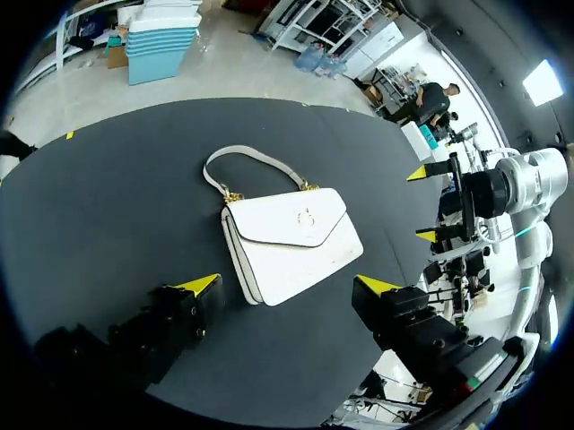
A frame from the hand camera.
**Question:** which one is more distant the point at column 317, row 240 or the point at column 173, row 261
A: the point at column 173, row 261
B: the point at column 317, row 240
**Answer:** B

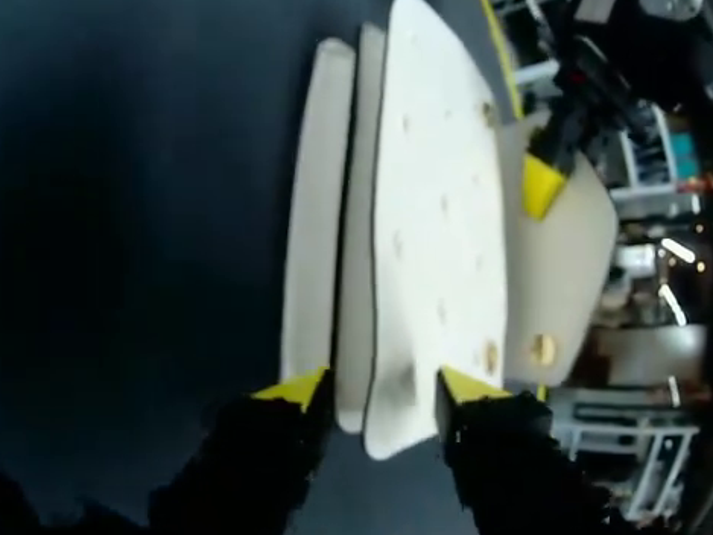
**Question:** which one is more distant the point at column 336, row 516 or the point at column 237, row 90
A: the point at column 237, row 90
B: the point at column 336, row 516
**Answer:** B

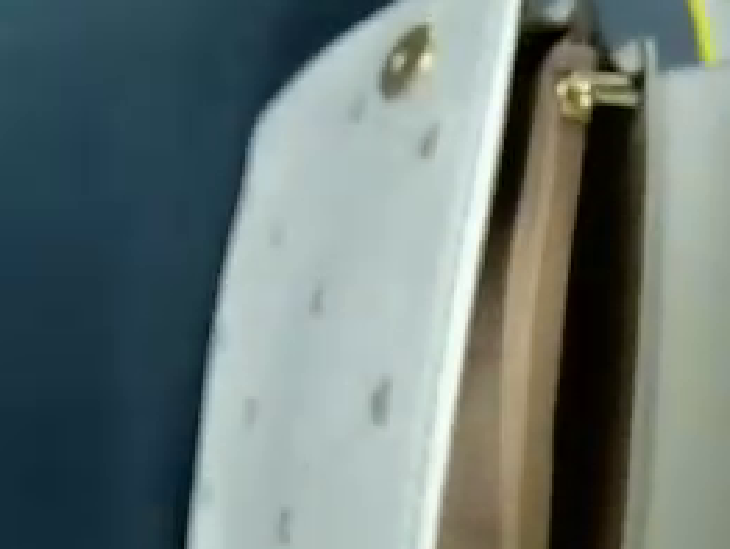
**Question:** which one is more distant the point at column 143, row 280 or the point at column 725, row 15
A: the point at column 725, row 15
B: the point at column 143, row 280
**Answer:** A

